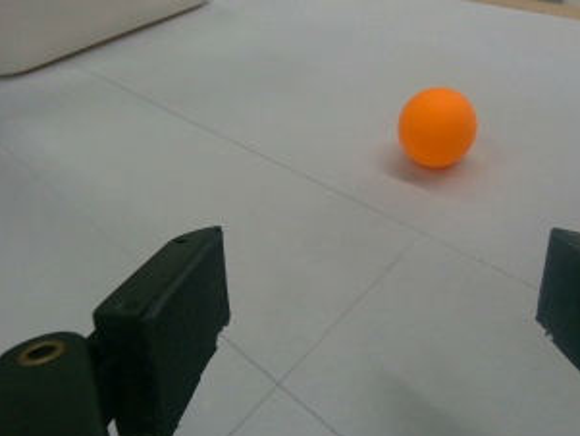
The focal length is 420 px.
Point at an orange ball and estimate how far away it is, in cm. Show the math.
Location: (436, 118)
Opposite edges: (438, 87), (438, 166)
Apparent span = 166 − 87 = 79 px
Actual span ≈ 3.9 cm
Depth = focal length × actual span ÷ apparent span = 420 × 3.9 ÷ 79 = 20.7 cm
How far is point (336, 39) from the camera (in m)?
0.364
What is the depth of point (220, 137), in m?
0.266
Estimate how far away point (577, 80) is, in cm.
28.8
